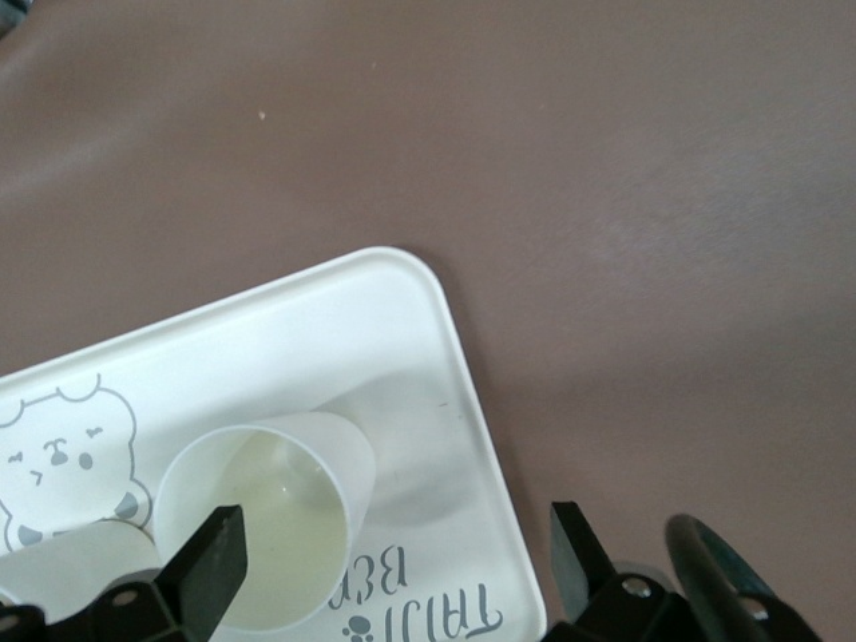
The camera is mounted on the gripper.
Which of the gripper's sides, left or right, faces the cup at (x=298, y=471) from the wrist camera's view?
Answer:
left
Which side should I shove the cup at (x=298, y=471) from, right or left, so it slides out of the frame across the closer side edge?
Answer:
right
